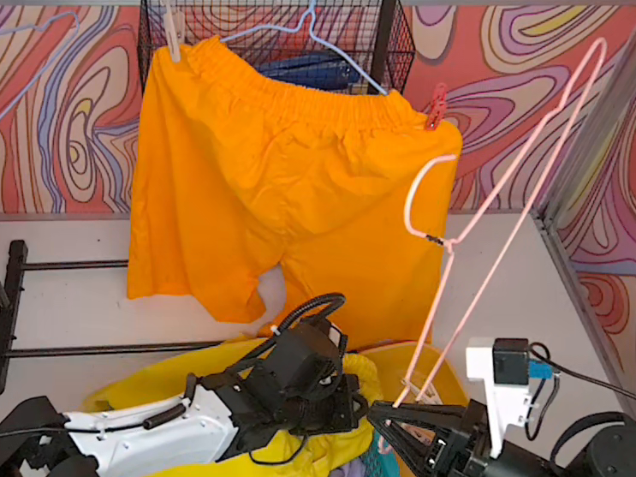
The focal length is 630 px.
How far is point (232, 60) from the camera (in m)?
0.758
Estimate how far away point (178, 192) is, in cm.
93.3
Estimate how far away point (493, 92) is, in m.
1.049
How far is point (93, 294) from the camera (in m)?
1.100
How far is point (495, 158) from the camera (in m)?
1.174
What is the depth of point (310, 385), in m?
0.675
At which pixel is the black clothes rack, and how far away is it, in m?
(12, 348), 1.043 m
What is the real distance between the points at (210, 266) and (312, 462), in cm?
39.3
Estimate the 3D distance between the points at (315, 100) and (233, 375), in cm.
33.2
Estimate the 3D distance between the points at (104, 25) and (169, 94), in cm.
26.0
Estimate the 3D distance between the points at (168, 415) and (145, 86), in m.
0.465
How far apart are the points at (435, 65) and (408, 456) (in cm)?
71.2
